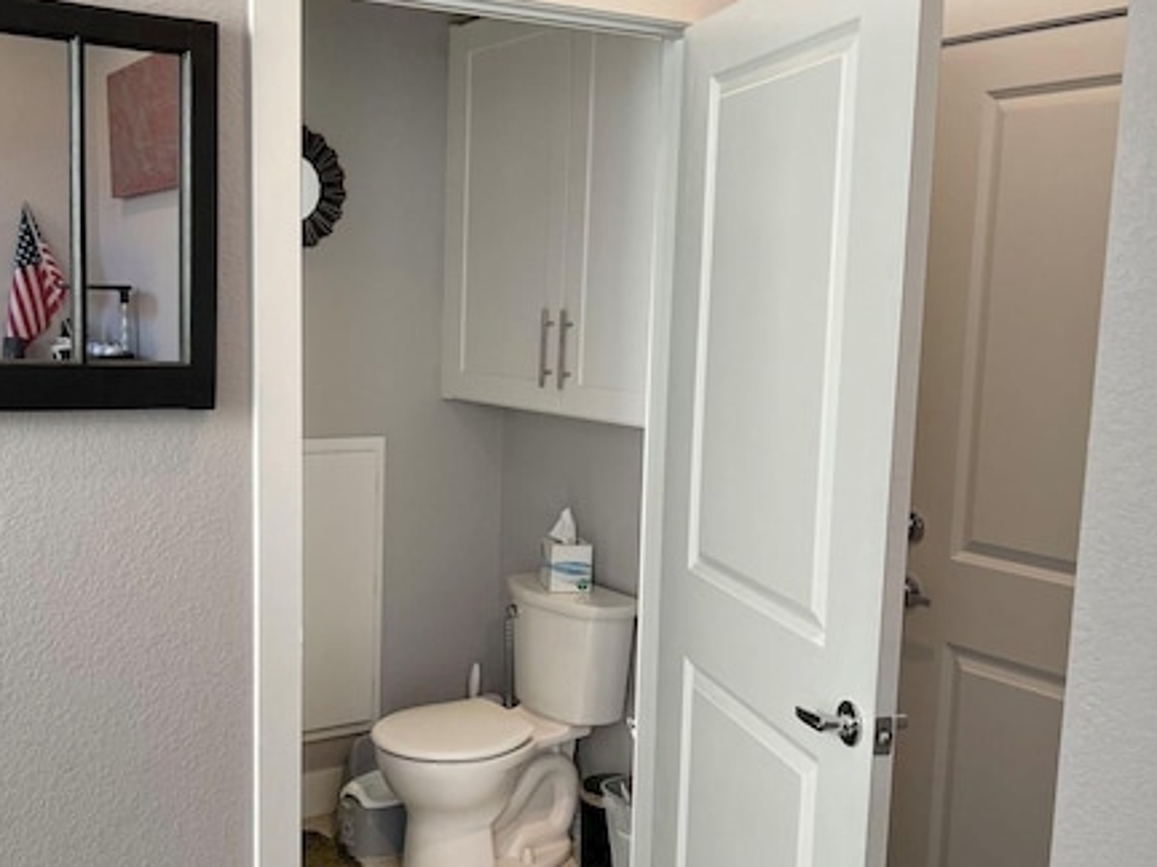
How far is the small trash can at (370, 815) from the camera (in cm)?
318.8
